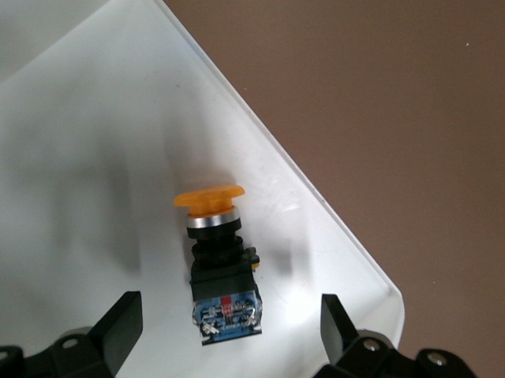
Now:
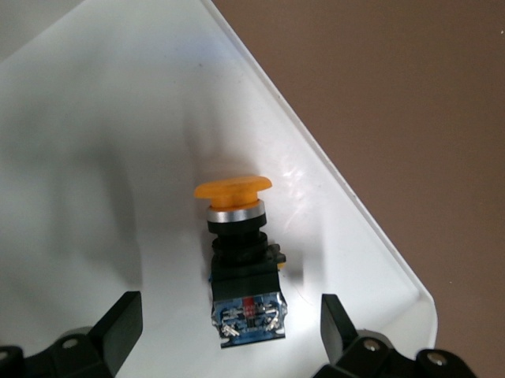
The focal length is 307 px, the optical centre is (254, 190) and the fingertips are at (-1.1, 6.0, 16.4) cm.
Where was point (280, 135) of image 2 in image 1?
[253, 147]
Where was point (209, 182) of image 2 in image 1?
[188, 191]
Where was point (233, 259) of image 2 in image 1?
[211, 261]
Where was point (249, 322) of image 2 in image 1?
[228, 320]
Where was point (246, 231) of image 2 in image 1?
[222, 235]
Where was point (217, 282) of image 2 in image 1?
[196, 284]
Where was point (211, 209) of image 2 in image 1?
[189, 216]
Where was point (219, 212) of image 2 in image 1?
[197, 218]
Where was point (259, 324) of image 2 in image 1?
[237, 321]
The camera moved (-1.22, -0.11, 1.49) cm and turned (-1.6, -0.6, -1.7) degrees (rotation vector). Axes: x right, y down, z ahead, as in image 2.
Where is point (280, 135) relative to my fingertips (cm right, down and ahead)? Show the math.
In image 1: (253, 147)
Lens distortion: small
Without the rotation = (253, 147) rotated by (1.6, 0.6, 1.7) degrees = (258, 138)
Shift in x = 258 - 280 = -22 px
Pixels from centre = 258 - 254 = 4 px
Depth = (focal length × move right - pixels from centre × move ahead) / shift = (307 × (-1.22) - 4 × 1.49) / (-22) = (-374.54 - 5.96) / (-22) = -380.5 / (-22) = 17.3 cm
Right of the camera = (x - centre x) × depth / focal length = (280 - 254) × 17.3 / 307 = 1.5 cm
Down from the camera = (y - centre y) × depth / focal length = (135 - 190) × 17.3 / 307 = -3.1 cm
Offset = (right, down, depth) - fingertips = (1.5, -3.1, 17.3) - (-1.1, 6.0, 16.4) = (2.6, -9.1, 0.9) cm
Is that point where the fingertips would close? no
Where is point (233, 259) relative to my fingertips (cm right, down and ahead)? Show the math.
In image 1: (211, 261)
Lens distortion: small
Without the rotation = (211, 261) rotated by (1.6, 0.6, 1.7) degrees = (213, 251)
Shift in x = 213 - 233 = -20 px
Pixels from centre = 213 - 254 = -41 px
Depth = (focal length × move right - pixels from centre × move ahead) / shift = (307 × (-1.22) - (-41) × 1.49) / (-20) = (-374.54 - (-61.09)) / (-20) = -313.45 / (-20) = 15.7 cm
Right of the camera = (x - centre x) × depth / focal length = (233 - 254) × 15.7 / 307 = -1.1 cm
Down from the camera = (y - centre y) × depth / focal length = (259 - 190) × 15.7 / 307 = 3.5 cm
Offset = (right, down, depth) - fingertips = (-1.1, 3.5, 15.7) - (-1.1, 6.0, 16.4) = (0.0, -2.5, -0.7) cm
Is that point where the fingertips would close? no
